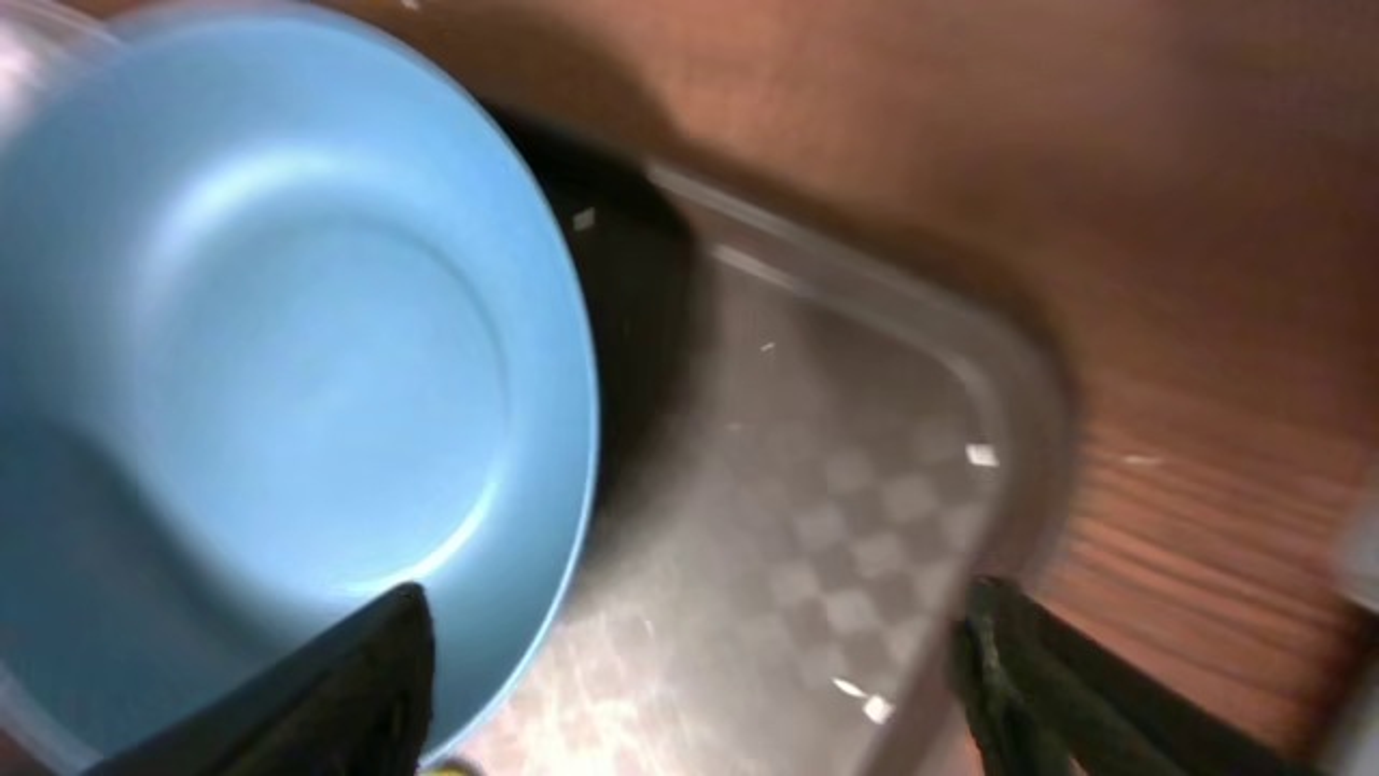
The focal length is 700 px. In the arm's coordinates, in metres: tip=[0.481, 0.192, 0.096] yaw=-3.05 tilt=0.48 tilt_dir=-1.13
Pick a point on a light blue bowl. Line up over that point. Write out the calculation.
Light blue bowl: at (298, 391)
Going straight down, the gripper lands at: (750, 517)
Gap right in the image: about -0.144 m
Gap up in the image: about 0.035 m
Image right, in the arm's axes = (cos(yaw), sin(yaw)) = (cos(-3.05), sin(-3.05)) = (-0.996, -0.091)
Image up, in the arm's axes = (-sin(yaw), cos(yaw)) = (0.091, -0.996)
Move = gap right * image right + gap up * image up = -0.144 * (-0.996, -0.091) + 0.035 * (0.091, -0.996) = (0.147, -0.022) m
Target = tip + move = (0.481, 0.192) + (0.147, -0.022) = (0.628, 0.170) m
Length of the move = sqrt(0.147^2 + (-0.022)^2) = 0.149 m
Lined up already (within 0.02 m)? 0.149 >= 0.02, so no
